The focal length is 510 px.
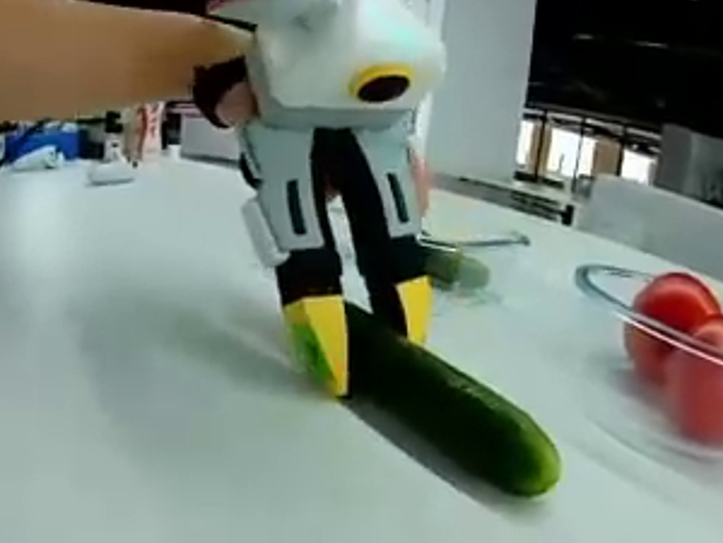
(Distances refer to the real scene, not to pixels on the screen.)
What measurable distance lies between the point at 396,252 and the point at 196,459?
0.449 feet

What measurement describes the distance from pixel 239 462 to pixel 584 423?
17.6cm

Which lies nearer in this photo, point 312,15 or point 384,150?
point 312,15

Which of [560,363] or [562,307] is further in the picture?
[562,307]

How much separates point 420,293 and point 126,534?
17.7cm

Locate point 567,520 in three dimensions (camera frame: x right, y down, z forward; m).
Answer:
(0.081, 0.090, 0.164)

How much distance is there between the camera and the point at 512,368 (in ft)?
0.967

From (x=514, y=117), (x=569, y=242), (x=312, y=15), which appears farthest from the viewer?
(x=514, y=117)

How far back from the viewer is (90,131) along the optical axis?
50.05 inches

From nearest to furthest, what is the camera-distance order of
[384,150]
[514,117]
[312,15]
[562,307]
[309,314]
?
[312,15] < [309,314] < [384,150] < [562,307] < [514,117]

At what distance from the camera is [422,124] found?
1.329m

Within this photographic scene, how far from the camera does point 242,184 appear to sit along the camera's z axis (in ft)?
3.152

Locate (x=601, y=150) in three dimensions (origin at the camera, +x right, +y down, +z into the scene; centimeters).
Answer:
(283.8, -146.7, 539.0)

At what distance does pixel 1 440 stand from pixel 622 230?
50.30 inches

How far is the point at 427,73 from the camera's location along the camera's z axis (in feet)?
0.669

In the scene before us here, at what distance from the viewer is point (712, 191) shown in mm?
5079

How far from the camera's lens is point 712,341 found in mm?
216

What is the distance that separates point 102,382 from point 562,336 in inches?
12.44

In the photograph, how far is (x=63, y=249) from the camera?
15.88 inches

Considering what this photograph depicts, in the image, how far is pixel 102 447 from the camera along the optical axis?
16.3cm

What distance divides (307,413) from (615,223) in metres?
1.168

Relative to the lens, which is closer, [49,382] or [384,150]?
[49,382]

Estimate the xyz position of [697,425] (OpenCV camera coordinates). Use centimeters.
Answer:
(18.0, 7.3, 21.4)
